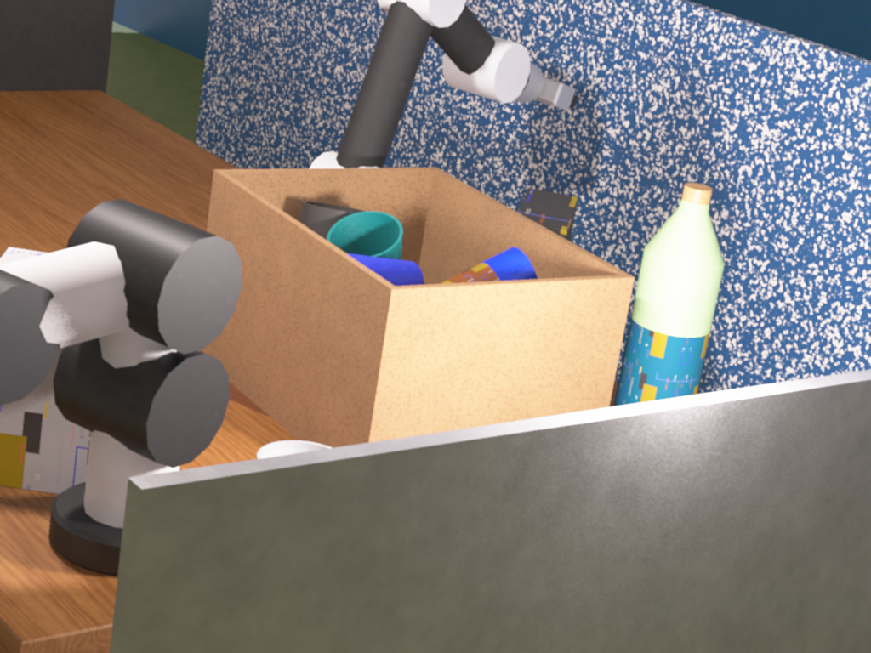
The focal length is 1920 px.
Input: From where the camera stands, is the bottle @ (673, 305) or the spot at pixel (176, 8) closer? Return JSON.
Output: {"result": "bottle @ (673, 305)"}
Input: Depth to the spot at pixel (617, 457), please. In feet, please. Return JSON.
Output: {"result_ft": 5.4}
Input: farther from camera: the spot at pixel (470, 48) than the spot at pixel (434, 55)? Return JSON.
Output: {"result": false}
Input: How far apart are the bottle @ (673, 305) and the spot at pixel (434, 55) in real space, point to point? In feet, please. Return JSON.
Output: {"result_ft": 3.3}
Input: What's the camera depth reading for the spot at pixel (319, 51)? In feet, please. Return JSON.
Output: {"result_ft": 10.5}
